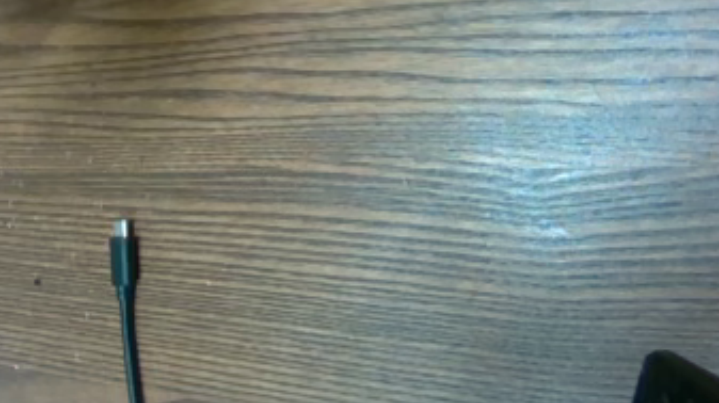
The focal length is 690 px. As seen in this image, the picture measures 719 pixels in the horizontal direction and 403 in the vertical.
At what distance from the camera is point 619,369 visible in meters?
0.228

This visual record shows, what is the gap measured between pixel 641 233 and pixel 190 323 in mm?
169

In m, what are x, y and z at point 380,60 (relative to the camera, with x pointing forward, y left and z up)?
(0.252, -0.007, 0.052)

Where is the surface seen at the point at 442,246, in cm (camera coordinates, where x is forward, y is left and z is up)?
(24.5, -2.8, -1.5)

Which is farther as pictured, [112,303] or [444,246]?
[112,303]

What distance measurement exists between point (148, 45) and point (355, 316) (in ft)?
0.469

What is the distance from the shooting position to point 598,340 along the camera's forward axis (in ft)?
0.753

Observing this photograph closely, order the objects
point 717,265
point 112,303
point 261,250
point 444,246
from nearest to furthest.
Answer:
point 717,265, point 444,246, point 261,250, point 112,303

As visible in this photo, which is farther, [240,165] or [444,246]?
[240,165]

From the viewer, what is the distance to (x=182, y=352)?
0.281 meters

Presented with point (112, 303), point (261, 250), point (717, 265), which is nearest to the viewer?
point (717, 265)

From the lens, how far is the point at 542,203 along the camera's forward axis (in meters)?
0.234

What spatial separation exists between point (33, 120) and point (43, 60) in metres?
0.028

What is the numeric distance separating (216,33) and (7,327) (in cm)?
17.0

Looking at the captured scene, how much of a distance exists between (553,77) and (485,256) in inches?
2.52

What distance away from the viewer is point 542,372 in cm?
23.5

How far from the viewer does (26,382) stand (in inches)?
12.21

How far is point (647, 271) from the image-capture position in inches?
8.83

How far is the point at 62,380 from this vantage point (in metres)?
0.303

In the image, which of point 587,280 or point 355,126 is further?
point 355,126

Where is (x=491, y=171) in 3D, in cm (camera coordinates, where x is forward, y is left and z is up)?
(23.9, -4.4, 1.1)

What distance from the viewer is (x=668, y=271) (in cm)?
22.2

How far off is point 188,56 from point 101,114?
5.0 centimetres
